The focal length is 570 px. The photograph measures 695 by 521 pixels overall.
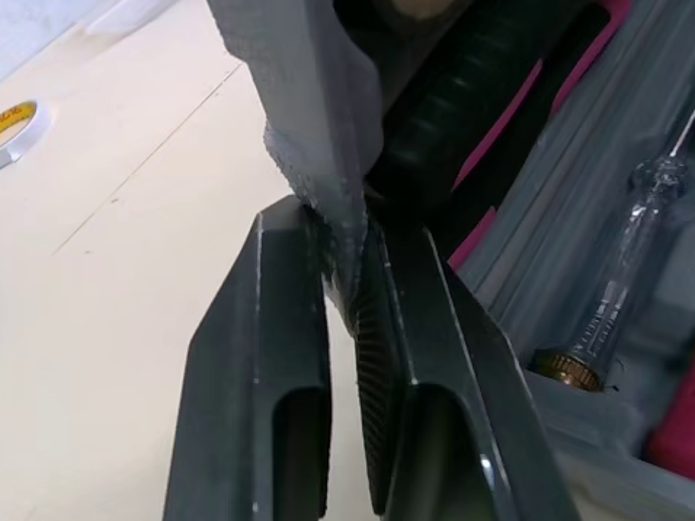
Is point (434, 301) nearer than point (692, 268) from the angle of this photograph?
Yes

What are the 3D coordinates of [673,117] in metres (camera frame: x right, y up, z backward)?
(0.085, 0.038, -0.152)

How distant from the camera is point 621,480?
9.1 centimetres

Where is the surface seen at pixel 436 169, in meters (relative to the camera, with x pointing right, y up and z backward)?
(0.012, 0.013, -0.079)

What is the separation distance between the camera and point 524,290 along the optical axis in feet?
0.422

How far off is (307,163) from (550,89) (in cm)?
8.0

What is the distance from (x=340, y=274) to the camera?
7.6 centimetres

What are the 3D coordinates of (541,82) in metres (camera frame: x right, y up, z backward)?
(0.041, 0.038, -0.121)

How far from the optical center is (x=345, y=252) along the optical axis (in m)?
0.074

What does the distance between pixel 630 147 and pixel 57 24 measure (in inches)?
25.80

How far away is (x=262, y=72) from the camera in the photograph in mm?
60

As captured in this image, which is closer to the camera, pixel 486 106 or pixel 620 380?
pixel 486 106

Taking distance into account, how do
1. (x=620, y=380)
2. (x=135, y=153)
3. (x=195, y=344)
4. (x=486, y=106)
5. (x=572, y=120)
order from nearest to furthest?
(x=195, y=344) < (x=486, y=106) < (x=620, y=380) < (x=572, y=120) < (x=135, y=153)

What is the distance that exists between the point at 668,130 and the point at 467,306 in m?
0.114

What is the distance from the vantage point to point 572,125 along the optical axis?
0.145 meters

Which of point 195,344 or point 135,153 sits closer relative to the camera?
point 195,344

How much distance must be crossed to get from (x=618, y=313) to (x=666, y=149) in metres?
0.053

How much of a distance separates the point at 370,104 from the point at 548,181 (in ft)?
0.286

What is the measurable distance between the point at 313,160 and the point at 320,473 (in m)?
0.035

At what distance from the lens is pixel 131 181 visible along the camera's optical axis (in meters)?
0.332

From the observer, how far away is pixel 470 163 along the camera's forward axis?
0.090 m

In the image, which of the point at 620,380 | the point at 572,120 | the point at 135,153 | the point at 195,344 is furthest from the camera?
the point at 135,153

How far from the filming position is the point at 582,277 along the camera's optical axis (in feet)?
0.421
